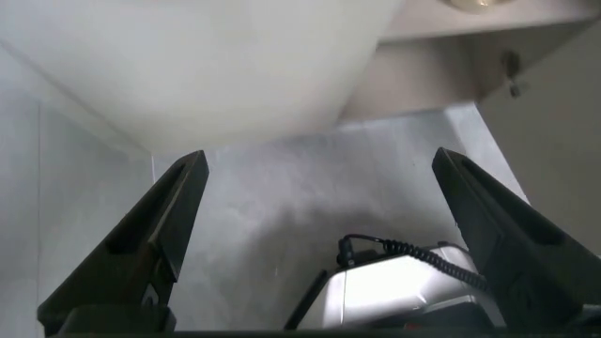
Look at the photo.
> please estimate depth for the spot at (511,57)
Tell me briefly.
65.6 centimeters.
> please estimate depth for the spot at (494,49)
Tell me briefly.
69.4 centimeters.
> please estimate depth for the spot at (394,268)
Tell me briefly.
50.5 centimeters.
